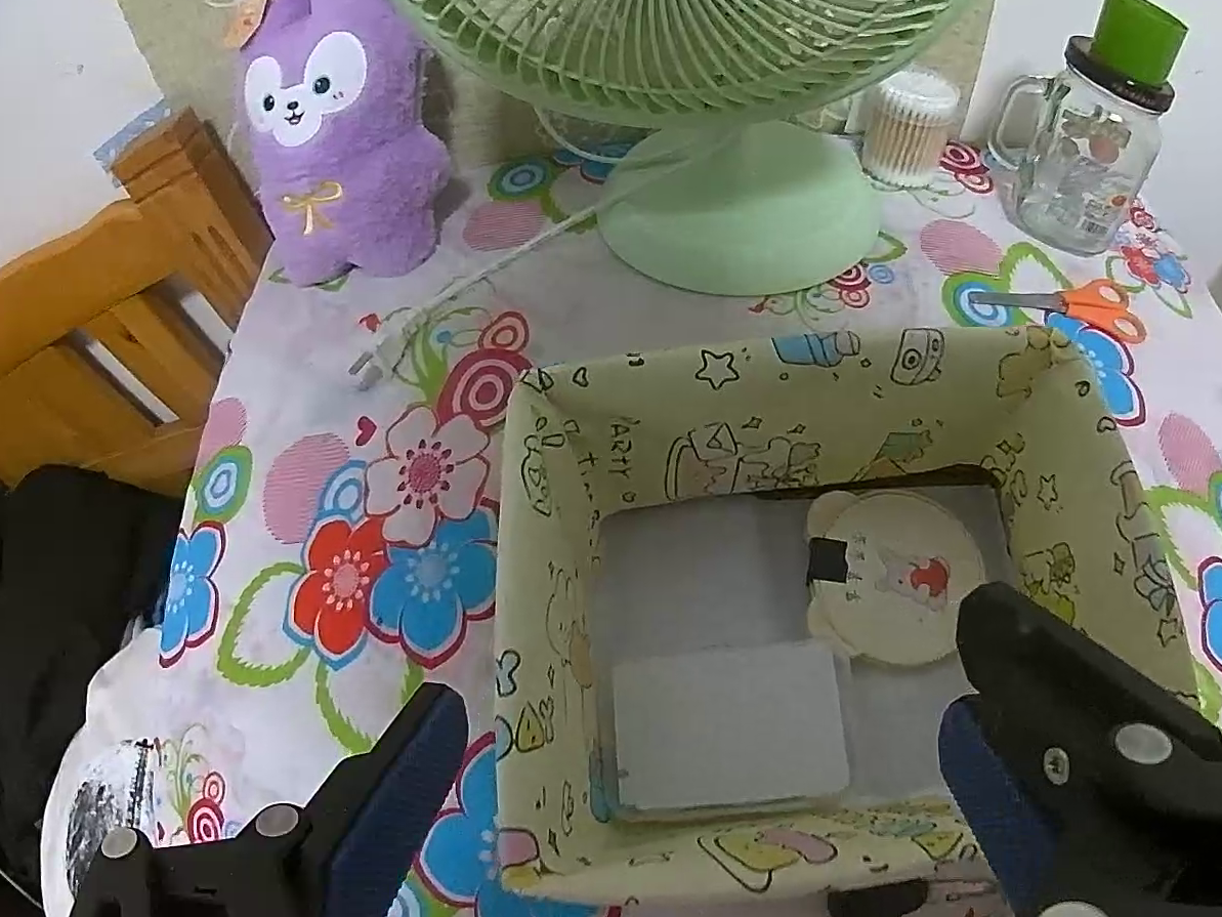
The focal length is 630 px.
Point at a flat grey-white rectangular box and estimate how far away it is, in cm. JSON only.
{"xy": [727, 726], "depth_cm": 19.7}
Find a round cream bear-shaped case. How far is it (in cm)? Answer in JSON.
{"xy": [899, 582], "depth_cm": 23.7}
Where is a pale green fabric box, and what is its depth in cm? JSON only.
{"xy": [788, 353], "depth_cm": 18.8}
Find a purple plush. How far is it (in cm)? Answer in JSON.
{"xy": [336, 121], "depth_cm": 25.3}
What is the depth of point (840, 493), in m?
0.253
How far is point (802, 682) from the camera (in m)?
0.201
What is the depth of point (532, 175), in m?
0.384
